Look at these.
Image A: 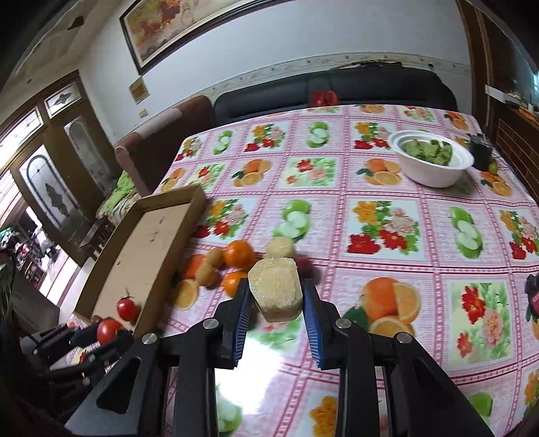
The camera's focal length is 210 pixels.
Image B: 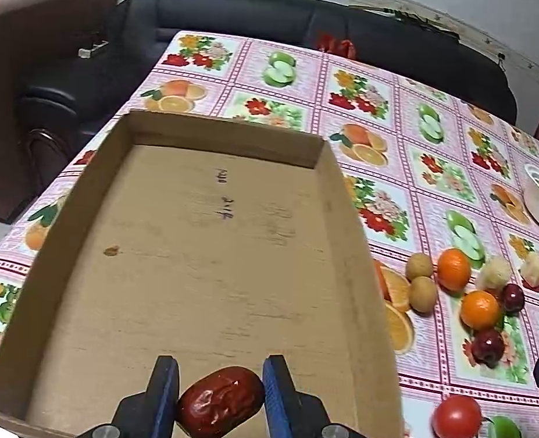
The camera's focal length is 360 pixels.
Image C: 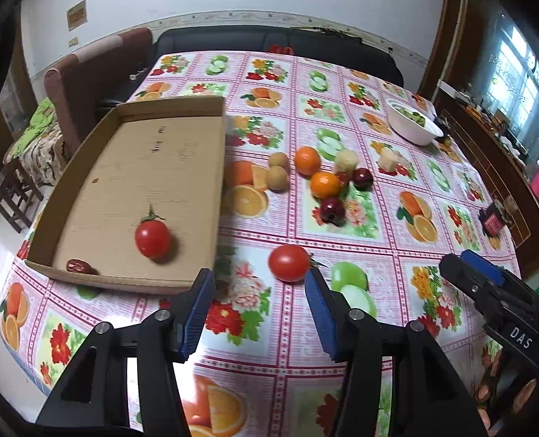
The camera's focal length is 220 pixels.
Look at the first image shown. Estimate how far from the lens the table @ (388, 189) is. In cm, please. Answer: 27.5 cm
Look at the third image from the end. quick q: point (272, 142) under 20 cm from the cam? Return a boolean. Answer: False
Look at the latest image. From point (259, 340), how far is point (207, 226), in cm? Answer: 11.6 cm
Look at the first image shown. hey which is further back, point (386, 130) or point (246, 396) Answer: Point (386, 130)
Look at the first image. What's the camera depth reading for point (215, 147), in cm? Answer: 50.2 cm
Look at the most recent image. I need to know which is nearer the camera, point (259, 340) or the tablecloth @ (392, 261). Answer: Point (259, 340)
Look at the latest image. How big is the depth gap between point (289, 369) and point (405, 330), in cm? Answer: 7.1 cm
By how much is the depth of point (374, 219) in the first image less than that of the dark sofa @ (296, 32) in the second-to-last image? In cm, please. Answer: 111.5 cm
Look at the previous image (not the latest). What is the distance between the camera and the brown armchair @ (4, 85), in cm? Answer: 95.7 cm
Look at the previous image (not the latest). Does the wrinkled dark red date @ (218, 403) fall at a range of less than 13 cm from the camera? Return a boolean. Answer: True
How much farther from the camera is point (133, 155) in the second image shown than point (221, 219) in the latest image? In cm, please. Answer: 12.0 cm
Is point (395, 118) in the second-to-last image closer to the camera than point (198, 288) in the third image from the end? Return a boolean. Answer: False
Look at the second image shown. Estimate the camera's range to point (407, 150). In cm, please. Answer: 47.0 cm
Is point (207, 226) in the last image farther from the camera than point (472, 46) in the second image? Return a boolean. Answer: False
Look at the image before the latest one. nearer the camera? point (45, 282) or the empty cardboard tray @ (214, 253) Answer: Point (45, 282)
